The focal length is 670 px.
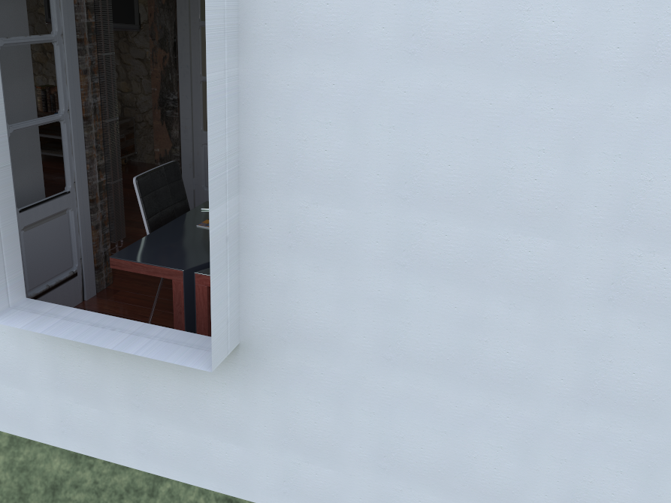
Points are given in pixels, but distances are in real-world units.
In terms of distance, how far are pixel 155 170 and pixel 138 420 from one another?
1.49 m

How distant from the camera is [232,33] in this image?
2008 millimetres

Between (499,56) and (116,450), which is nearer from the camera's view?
(499,56)

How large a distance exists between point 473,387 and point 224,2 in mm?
1448

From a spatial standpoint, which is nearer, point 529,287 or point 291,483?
point 529,287

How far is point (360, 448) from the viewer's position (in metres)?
2.46

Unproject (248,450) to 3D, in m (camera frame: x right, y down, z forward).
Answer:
(-0.33, 0.76, 2.63)

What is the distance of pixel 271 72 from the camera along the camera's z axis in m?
2.05

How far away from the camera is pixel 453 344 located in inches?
86.2

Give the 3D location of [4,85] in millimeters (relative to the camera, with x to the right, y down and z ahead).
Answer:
(-1867, -935, 3728)

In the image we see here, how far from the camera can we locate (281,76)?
2.05 m

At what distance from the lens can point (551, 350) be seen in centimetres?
209

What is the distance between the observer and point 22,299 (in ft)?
8.87

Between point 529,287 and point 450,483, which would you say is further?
point 450,483

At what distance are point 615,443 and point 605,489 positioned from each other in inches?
7.0

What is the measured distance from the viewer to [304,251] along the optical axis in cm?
224

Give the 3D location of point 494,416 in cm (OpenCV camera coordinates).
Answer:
(53, 54, 223)

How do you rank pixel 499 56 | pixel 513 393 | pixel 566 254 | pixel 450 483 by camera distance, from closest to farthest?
pixel 499 56 < pixel 566 254 < pixel 513 393 < pixel 450 483

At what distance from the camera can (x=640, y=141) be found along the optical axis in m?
1.79

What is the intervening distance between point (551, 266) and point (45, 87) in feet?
21.4

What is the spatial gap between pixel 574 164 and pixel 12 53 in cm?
325

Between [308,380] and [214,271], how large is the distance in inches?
21.8

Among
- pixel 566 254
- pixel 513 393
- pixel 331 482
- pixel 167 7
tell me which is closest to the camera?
pixel 566 254
